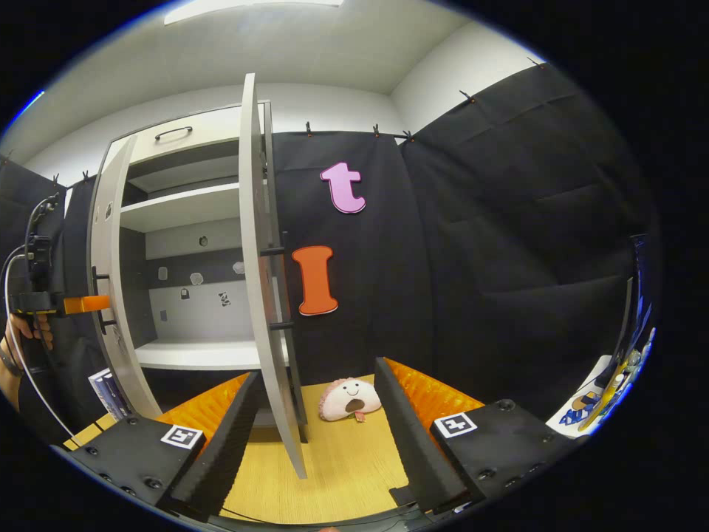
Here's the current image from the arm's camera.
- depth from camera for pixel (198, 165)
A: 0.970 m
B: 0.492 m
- B: 0.492 m
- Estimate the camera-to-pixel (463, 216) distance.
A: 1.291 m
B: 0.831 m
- B: 0.831 m
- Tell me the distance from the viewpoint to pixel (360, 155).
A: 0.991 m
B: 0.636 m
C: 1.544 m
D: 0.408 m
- A: 0.991 m
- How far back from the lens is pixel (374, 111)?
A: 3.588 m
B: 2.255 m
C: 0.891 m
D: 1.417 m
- D: 1.417 m
